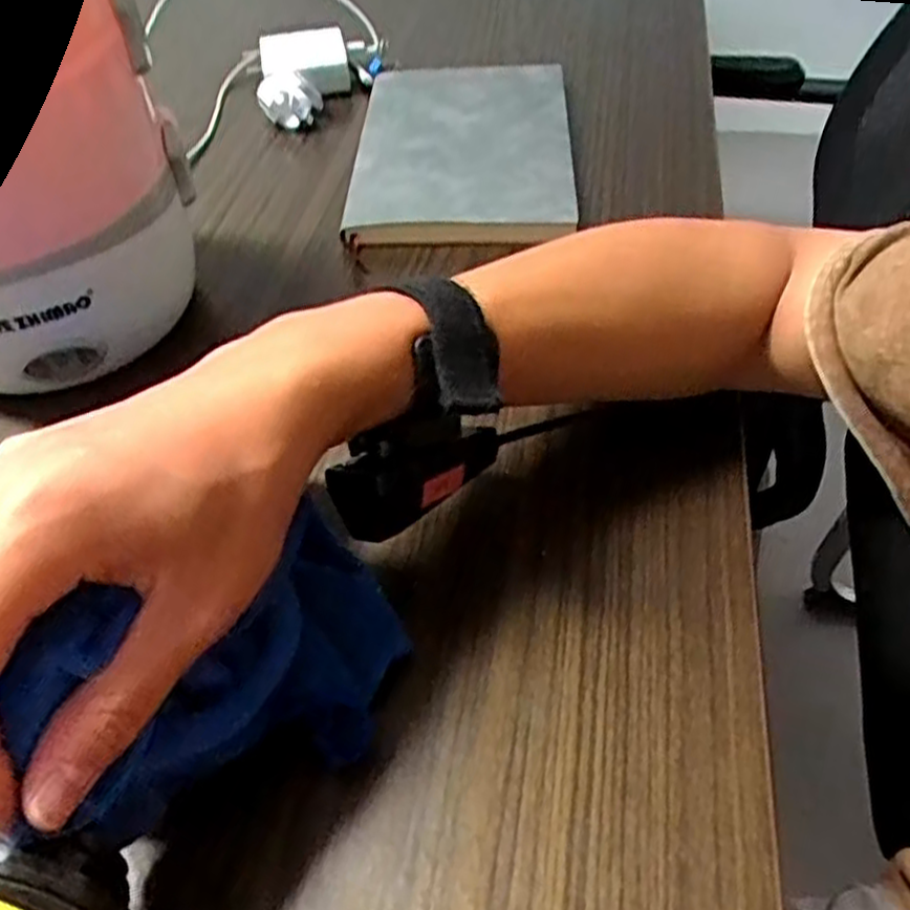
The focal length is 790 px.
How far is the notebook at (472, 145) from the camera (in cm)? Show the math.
Edge pixels: (345, 198), (578, 199)
Actual span ~ 16.3 cm
Span in the image = sqrt((578 - 345)**2 + (199 - 198)**2) = 233 px
Distance = focal length * actual span / span in the image = 790 * 16.3 / 233 = 55.3 cm
